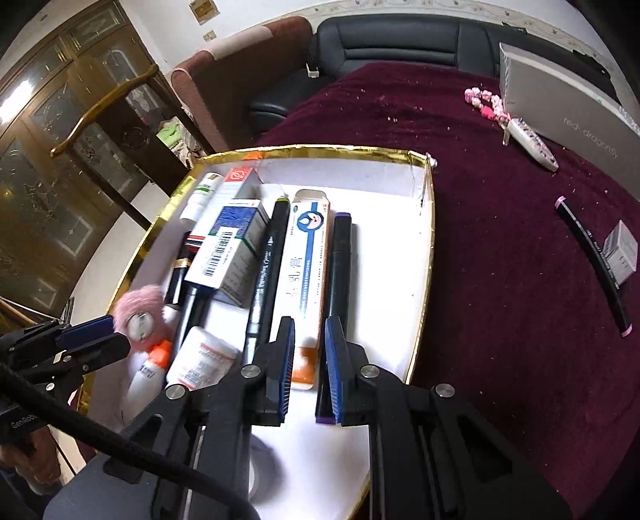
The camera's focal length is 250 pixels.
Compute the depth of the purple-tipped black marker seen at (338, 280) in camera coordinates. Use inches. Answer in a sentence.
The image puts the purple-tipped black marker seen at (338, 280) at a depth of 6.0 in.
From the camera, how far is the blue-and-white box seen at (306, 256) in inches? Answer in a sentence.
The distance between the lens and the blue-and-white box seen at (306, 256) is 6.4 in.
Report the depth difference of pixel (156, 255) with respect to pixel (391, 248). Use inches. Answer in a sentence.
Measured from the camera, pixel (156, 255) sits behind pixel (391, 248) by 1.4 in.
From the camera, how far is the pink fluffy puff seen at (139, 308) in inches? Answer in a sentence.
In camera coordinates, the pink fluffy puff seen at (139, 308) has a depth of 5.9 in.
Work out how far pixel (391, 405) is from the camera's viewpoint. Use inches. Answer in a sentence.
The scene depth at pixel (391, 405) is 2.4 in.
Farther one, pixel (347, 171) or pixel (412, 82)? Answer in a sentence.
Comparing pixel (347, 171) with pixel (412, 82), the object at greater depth is pixel (412, 82).
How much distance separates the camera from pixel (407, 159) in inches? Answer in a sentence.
Pixel (407, 159) appears at a camera distance of 6.6 in.
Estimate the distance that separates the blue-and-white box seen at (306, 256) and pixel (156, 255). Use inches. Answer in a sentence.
The distance of the blue-and-white box seen at (306, 256) from pixel (156, 255) is about 6.0 in.
